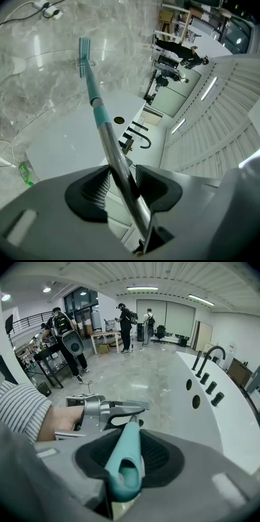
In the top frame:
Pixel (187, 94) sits 4.02 meters from the camera.
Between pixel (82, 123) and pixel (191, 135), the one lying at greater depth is pixel (191, 135).
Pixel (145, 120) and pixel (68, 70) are 5.56 meters apart.
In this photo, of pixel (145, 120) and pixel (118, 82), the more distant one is pixel (145, 120).
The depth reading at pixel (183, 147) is 3.21 meters.
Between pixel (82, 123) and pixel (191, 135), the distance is 4.02 meters.
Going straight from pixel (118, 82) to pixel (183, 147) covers 3.73 meters.
